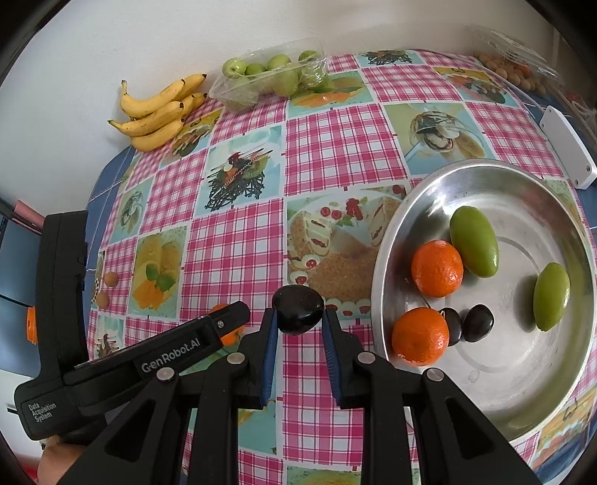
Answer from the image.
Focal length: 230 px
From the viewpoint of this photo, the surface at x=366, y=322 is 16 centimetres away.
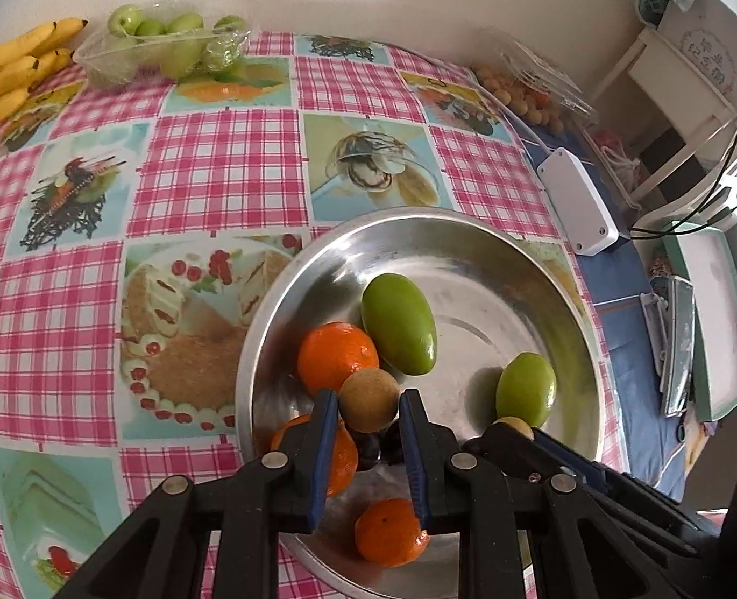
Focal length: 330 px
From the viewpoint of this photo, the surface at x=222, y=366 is 16 centimetres away.
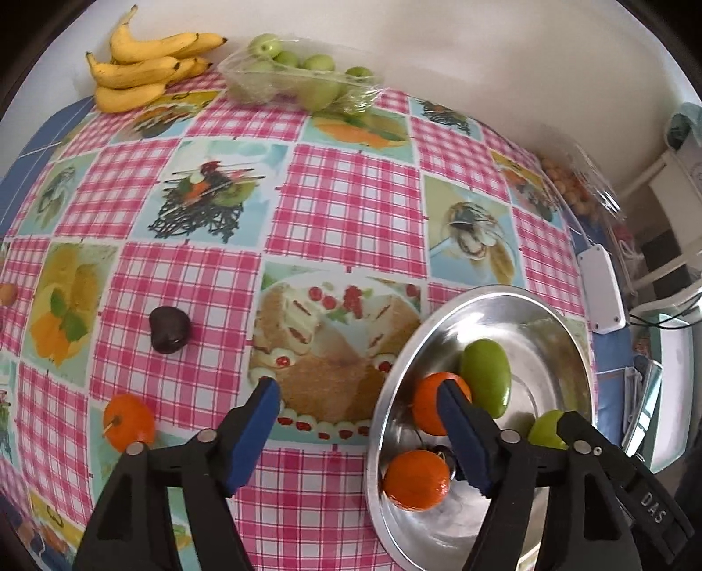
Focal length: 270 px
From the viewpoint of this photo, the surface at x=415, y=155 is 25 centimetres away.
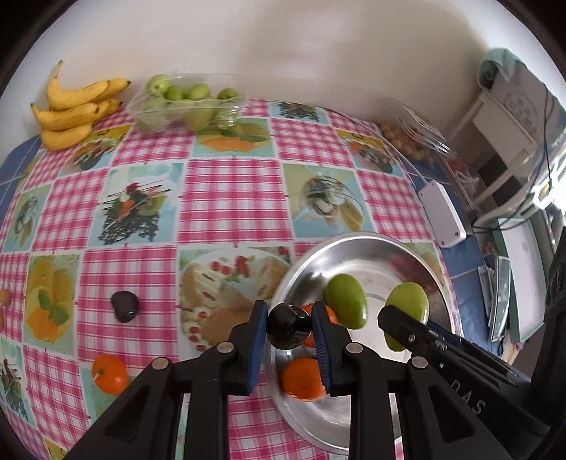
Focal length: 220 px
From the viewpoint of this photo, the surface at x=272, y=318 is 12 centimetres away.
